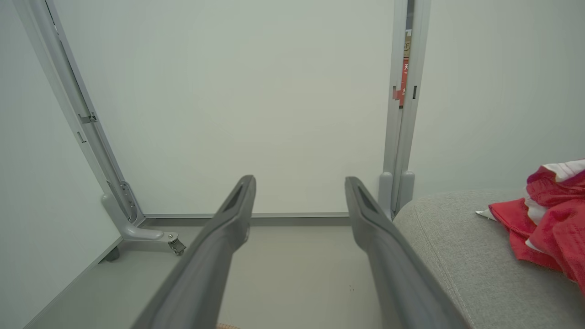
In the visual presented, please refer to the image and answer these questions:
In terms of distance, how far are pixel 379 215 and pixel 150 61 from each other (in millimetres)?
794

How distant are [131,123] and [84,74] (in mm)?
200

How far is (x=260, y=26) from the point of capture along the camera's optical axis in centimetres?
58.6

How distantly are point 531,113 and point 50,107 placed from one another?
4.335 feet

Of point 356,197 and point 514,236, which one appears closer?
point 356,197

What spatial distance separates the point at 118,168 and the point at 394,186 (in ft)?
3.25

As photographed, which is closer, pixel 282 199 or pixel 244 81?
pixel 244 81

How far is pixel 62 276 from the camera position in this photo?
0.59 m

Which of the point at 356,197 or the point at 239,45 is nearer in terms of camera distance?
the point at 356,197

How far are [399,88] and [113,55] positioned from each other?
84.6 cm

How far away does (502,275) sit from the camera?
0.811ft

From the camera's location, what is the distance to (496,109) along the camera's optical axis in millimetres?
602

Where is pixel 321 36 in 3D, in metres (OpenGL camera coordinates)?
(0.077, 0.335, -0.581)

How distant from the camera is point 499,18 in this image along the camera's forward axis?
0.51m

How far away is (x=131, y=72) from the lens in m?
0.67

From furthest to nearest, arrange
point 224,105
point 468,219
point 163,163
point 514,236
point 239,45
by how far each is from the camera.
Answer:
point 163,163
point 224,105
point 239,45
point 468,219
point 514,236

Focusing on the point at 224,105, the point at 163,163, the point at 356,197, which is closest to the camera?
the point at 356,197

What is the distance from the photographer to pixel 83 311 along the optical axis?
62.8 centimetres

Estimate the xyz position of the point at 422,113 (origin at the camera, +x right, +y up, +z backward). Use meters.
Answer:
(0.368, 0.146, -0.632)

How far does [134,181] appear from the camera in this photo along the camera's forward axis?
843 millimetres

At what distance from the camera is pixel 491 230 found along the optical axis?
303 mm

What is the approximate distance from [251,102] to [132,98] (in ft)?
1.28

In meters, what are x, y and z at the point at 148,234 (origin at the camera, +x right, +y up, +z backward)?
(-0.510, -0.247, -0.783)
